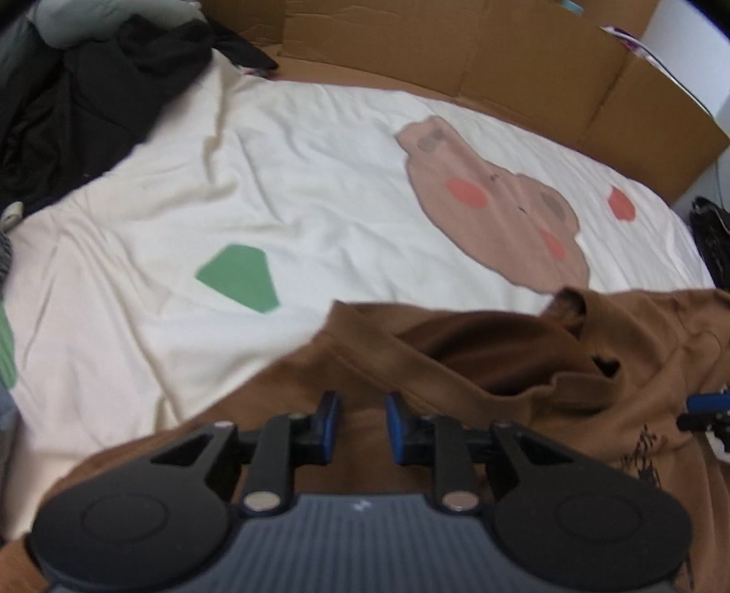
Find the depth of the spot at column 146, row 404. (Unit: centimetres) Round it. 15
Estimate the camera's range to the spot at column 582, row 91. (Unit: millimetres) 333
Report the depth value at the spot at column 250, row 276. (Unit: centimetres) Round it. 20
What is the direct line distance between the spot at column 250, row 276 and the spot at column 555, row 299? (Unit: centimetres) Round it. 21
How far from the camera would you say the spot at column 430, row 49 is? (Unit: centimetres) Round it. 36
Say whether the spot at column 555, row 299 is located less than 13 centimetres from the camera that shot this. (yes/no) No.
